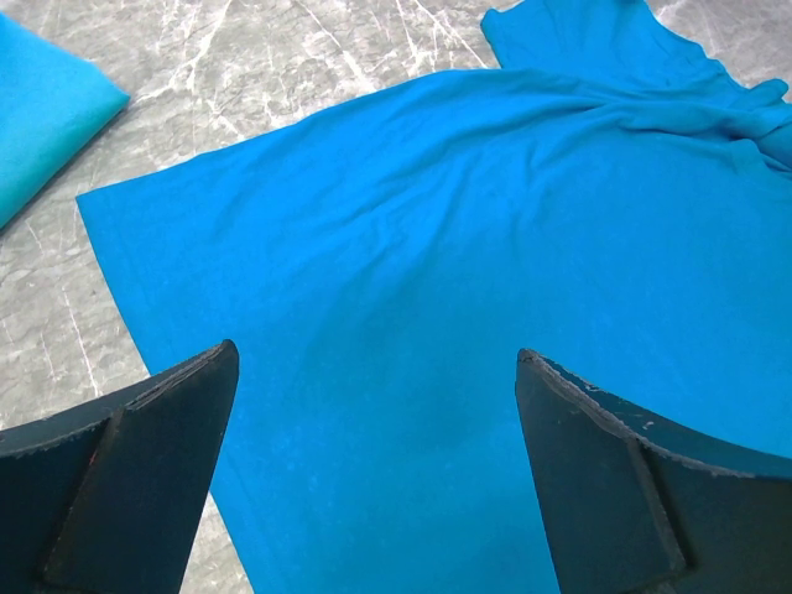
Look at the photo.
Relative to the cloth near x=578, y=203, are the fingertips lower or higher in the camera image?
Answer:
Lower.
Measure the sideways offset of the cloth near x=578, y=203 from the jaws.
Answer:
Right: 15.5 centimetres.
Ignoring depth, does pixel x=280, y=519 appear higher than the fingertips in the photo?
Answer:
No.
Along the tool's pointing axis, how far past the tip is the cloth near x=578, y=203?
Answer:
23.6 centimetres.
